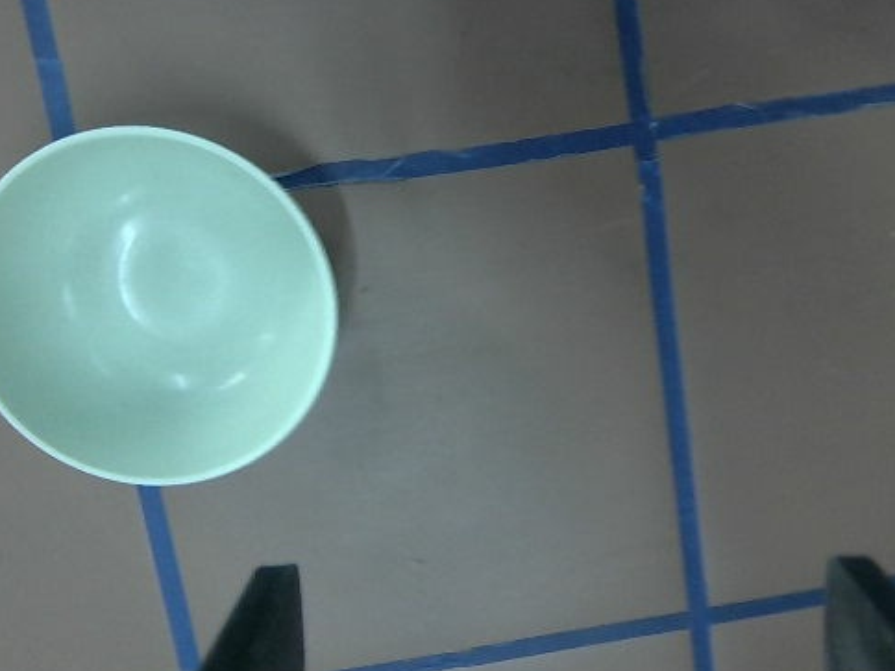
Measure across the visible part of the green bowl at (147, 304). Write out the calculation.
Real span ~ 13.3 cm
Edges: (67, 462), (224, 148)
Span in the image = sqrt((224 - 67)**2 + (462 - 148)**2) = 351 px
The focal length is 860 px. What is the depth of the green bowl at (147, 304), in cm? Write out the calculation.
Distance from the camera = focal length * real span / span in the image = 860 * 13.3 / 351 = 32.6 cm
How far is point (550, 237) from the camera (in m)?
0.379
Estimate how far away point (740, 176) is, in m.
0.382
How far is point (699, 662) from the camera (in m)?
0.425
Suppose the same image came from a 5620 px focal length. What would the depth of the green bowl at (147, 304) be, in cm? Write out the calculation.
Distance from the camera = focal length * real span / span in the image = 5620 * 13.3 / 351 = 213.0 cm
